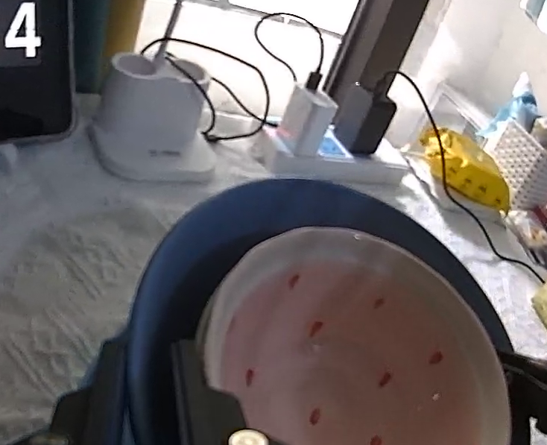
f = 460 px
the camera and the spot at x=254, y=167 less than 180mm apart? no
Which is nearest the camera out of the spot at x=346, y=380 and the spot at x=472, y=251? spot at x=346, y=380
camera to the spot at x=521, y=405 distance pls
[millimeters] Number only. 150
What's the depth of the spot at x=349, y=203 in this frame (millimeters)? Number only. 200
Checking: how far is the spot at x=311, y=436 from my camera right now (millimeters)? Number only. 168
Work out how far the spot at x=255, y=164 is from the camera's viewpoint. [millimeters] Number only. 439
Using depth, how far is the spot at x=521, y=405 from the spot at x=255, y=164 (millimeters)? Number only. 335
